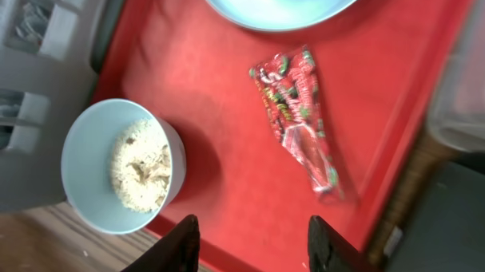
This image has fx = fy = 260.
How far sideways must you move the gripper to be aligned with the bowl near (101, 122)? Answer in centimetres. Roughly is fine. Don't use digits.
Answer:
Left: fifteen centimetres.
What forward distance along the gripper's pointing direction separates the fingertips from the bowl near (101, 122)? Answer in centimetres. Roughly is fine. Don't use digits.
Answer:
Sixteen centimetres.
